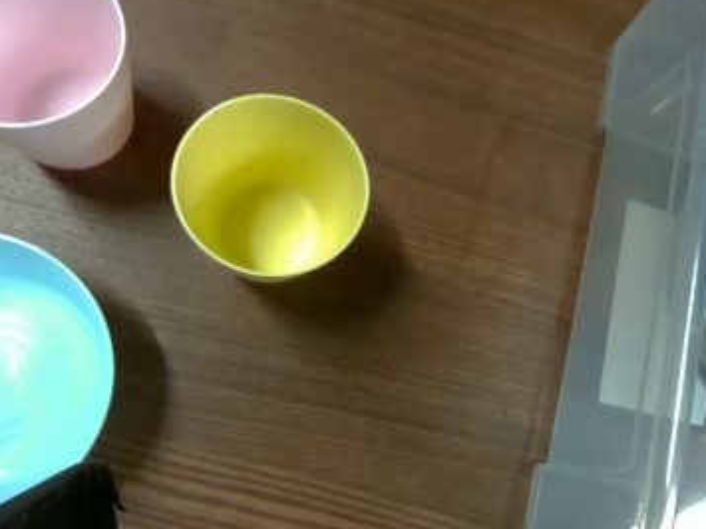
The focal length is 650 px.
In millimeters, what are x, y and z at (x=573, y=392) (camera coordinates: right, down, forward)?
(117, 68, 332)

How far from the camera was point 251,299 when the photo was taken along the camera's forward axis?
0.34 meters

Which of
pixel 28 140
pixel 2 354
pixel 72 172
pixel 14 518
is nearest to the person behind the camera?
pixel 14 518

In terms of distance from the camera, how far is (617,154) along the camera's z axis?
0.34 metres

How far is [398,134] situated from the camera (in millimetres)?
364

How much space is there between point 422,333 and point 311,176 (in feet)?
0.33

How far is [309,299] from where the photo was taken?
13.36 inches

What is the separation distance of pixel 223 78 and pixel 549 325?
0.733 feet

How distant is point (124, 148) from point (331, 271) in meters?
0.12

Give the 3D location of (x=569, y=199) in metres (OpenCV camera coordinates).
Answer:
(0.129, -0.038, 0.372)

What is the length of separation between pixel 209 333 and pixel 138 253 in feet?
0.17

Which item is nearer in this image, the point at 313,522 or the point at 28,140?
the point at 28,140

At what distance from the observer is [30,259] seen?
0.29 metres

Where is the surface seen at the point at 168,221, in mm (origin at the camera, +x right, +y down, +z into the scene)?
(-91, -21, 337)

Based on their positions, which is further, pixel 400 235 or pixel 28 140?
pixel 400 235

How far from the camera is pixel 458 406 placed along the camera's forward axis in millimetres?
340

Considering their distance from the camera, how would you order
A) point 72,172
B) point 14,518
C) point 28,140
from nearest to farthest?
point 14,518 < point 28,140 < point 72,172

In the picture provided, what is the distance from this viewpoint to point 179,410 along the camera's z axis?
321 millimetres

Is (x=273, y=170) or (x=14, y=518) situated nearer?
(x=14, y=518)

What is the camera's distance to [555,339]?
35.4cm

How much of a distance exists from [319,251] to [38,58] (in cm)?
16.1

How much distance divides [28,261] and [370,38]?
0.21 meters

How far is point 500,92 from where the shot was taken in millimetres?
378
